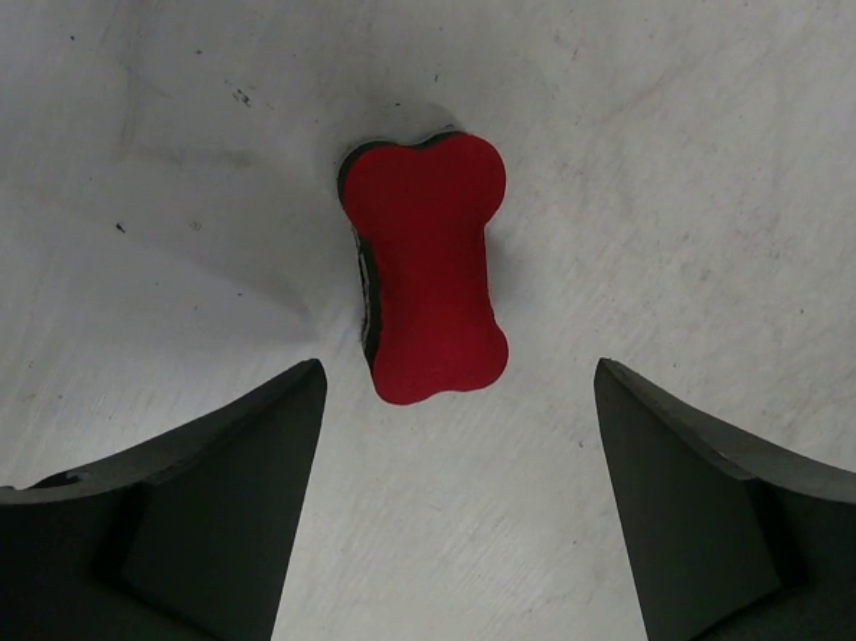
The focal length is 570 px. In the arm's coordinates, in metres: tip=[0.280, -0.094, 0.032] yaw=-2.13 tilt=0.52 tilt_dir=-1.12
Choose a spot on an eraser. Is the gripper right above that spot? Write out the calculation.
Eraser: at (428, 270)
Spot straight below the gripper: (451, 359)
Error right in the image: about -0.006 m
Error up in the image: about 0.027 m
Image right, in the arm's axes = (cos(yaw), sin(yaw)) = (cos(-2.13), sin(-2.13)) = (-0.531, -0.848)
Image up, in the arm's axes = (-sin(yaw), cos(yaw)) = (0.848, -0.531)
Move = error right * image right + error up * image up = -0.006 * (-0.531, -0.848) + 0.027 * (0.848, -0.531) = (0.026, -0.009) m
New position = tip + move = (0.280, -0.094) + (0.026, -0.009) = (0.306, -0.103) m
Distance to move = sqrt(0.026^2 + (-0.009)^2) = 0.028 m
Lined up (within 0.02 m)? 0.028 >= 0.02, so no
